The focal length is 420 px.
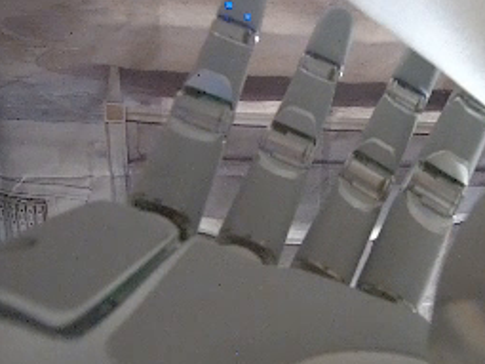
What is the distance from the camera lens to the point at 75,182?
27.04 inches

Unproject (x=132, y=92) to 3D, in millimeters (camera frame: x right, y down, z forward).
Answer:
(-145, -117, 641)

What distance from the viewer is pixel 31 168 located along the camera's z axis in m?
0.69

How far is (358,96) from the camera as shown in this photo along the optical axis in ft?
2.04

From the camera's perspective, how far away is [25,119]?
676 millimetres

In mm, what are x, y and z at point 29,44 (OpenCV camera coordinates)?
(-274, -172, 646)

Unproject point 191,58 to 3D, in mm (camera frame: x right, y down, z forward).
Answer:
(-65, -161, 619)

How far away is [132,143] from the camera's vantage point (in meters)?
0.66

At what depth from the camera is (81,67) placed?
64.2 centimetres

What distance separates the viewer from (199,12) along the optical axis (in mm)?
604

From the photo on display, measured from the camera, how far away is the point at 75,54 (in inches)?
25.14

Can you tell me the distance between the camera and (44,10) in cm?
63.0
